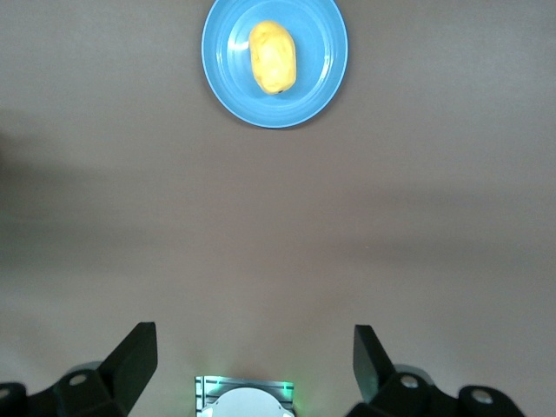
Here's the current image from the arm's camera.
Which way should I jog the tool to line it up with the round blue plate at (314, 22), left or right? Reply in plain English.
The round blue plate at (314, 22) is positioned to the gripper's right.
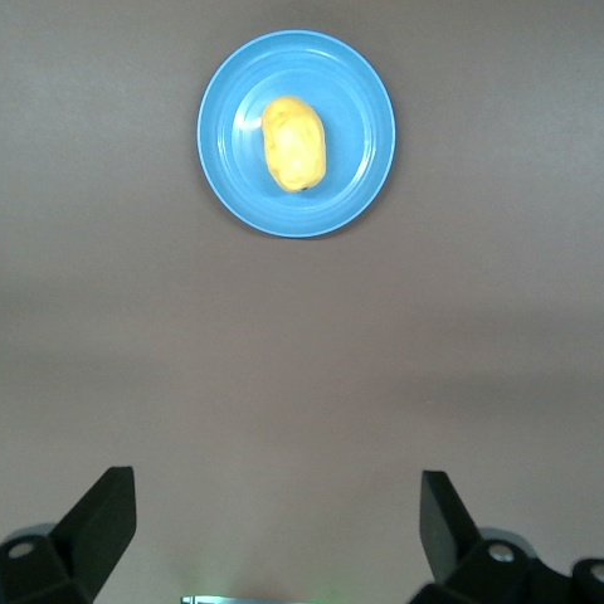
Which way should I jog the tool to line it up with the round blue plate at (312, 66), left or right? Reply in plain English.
The round blue plate at (312, 66) is positioned to the gripper's right.
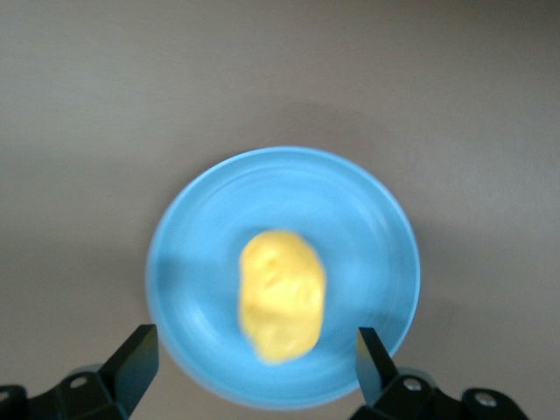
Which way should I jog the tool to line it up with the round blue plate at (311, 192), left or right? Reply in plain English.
The round blue plate at (311, 192) is positioned to the gripper's right.
